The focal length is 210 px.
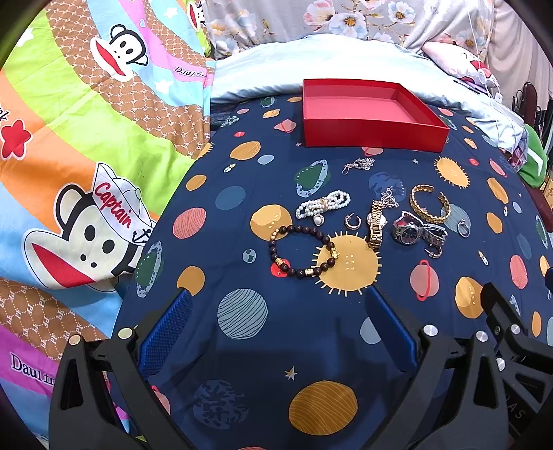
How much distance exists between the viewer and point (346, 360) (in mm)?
140

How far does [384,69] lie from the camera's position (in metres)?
0.50

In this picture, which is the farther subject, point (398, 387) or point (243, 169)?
point (243, 169)

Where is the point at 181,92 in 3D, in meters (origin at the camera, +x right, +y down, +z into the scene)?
(-0.254, -0.351, 0.445)

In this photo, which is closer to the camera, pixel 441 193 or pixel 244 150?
pixel 441 193

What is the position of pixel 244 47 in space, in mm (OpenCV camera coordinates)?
(-191, -1052, 924)

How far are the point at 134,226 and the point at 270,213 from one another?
22.8cm

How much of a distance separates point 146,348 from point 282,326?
126 millimetres

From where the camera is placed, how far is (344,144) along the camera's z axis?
11.60 inches

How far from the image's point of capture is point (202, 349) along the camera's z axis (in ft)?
0.52

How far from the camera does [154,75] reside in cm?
41.1

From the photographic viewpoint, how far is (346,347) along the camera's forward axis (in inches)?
5.77

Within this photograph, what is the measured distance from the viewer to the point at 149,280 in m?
0.21

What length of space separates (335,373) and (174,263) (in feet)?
0.65

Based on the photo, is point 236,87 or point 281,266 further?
point 236,87

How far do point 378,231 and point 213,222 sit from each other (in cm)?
18.6

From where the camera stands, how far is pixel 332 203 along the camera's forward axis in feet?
0.75

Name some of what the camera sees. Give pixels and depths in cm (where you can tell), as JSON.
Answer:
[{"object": "colourful monkey-print quilt", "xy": [86, 156]}, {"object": "empty red box", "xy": [366, 132], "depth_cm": 26.9}]
